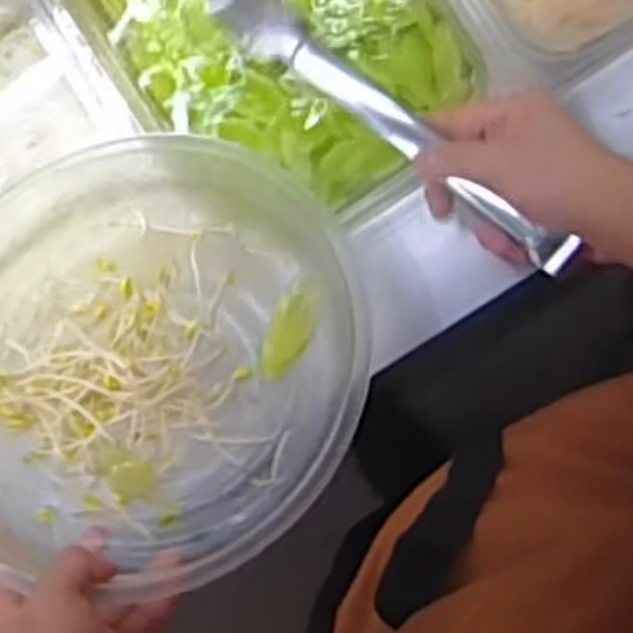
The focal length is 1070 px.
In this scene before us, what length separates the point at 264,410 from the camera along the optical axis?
0.702 meters

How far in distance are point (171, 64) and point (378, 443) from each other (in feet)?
2.657

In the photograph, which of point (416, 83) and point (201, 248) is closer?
point (201, 248)

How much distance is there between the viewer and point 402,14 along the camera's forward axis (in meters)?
0.821

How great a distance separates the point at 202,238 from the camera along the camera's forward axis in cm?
73.2

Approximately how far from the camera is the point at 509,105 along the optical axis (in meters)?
0.602

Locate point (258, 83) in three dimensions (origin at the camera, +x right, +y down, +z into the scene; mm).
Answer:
(-46, -186, 856)

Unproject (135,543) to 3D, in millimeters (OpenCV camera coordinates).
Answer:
(-118, 148, 693)

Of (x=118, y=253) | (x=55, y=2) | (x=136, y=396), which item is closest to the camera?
(x=136, y=396)

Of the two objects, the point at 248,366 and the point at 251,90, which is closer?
the point at 248,366

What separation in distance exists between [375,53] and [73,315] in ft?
1.020

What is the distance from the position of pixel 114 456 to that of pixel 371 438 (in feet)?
2.915

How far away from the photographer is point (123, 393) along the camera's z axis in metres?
0.686

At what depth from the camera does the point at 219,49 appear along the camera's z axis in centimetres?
83.6

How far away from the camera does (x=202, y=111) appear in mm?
868

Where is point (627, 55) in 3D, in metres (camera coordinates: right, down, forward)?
(0.235, -0.197, 0.803)

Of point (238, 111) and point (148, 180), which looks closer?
point (148, 180)

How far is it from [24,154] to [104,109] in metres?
0.081

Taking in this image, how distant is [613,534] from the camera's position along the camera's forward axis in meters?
0.455

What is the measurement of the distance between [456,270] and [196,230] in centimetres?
27.7

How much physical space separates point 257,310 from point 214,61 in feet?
0.772

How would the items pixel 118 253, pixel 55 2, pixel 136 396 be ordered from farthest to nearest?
pixel 55 2
pixel 118 253
pixel 136 396

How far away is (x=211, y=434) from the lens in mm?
686
